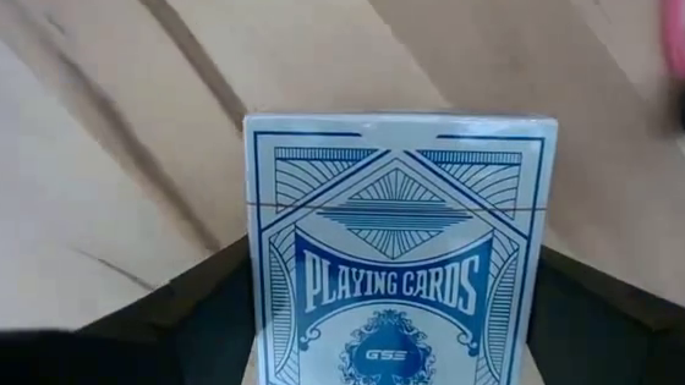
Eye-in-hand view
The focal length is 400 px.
What's the depth to pixel (365, 315)? Use inches. Round it. Write numbers in words.
Answer:
three inches
Looking at this photo, would you say pixel (418, 26) is nearer to the camera than pixel (428, 280)?
Answer:
no
Guess how far pixel (181, 27) is from the lens. Use inches. Round it. Write numbers in words.
Answer:
five inches
Can you tell how far pixel (246, 384) is from the camera? Use inches. Round it. Write numbers in words.
Answer:
five inches
Which is closer: pixel (284, 16), pixel (321, 290)?
Answer:
pixel (321, 290)
